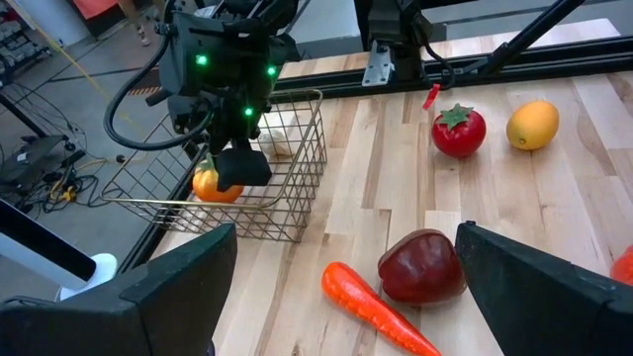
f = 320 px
1. From the camera, how far is the dark red apple, in cm?
30.3 centimeters.
2. Tell me the distance between the camera and the tomato at (458, 132). Answer in cm.
43.1 centimeters.
3. 4 centimeters wide hole, the tomato at (458, 132) pass or not
Write 1 for yes and 0 for no.
0
